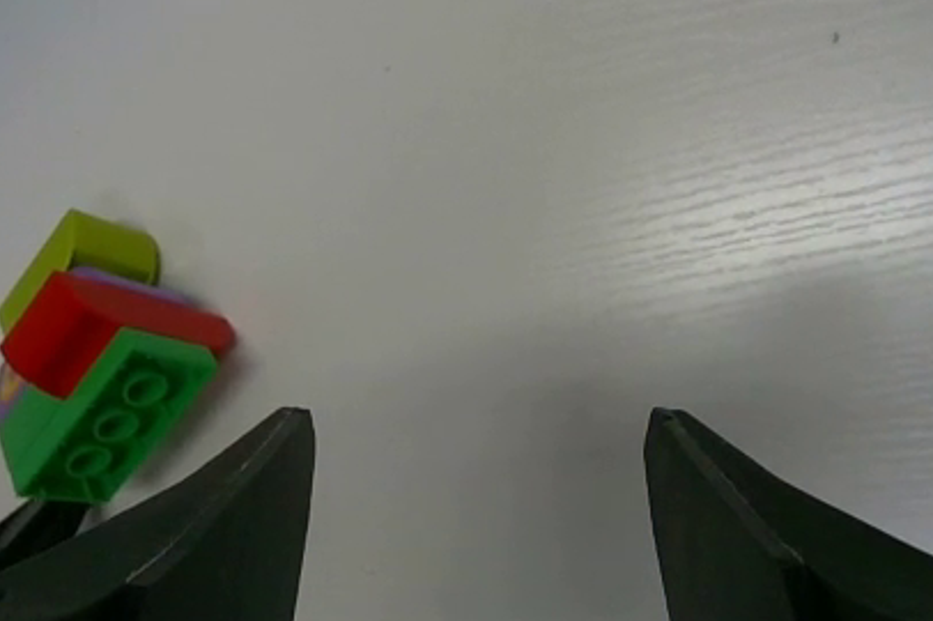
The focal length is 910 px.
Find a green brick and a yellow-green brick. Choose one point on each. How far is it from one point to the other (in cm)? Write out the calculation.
Green brick: at (76, 449), depth ≈ 26.8 cm
Yellow-green brick: at (88, 242), depth ≈ 28.9 cm
Offset in the image plane ≈ 6.3 cm
Depth offset = 28.9 − 26.8 = 2.1 cm
Straight-line distance = √(offset in the image plane² + depth offset²) = √(6.3² + 2.1²) = 6.6 cm
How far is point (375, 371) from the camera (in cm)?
28.8
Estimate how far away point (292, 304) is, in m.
0.297
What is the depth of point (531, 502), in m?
0.272
